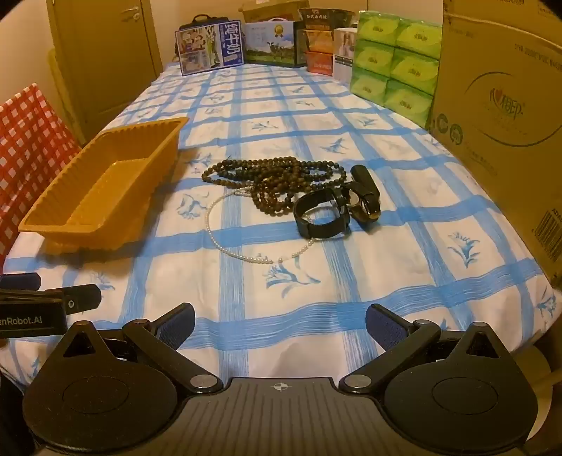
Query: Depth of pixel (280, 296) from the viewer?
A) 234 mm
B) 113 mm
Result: A
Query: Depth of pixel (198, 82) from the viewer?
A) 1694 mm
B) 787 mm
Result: B
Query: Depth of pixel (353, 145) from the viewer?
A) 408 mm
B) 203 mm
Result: A
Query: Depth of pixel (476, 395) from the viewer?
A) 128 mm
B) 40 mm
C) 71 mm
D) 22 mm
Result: B
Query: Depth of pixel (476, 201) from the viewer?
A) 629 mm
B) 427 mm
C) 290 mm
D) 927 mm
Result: C
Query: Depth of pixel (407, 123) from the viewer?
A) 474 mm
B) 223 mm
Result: A
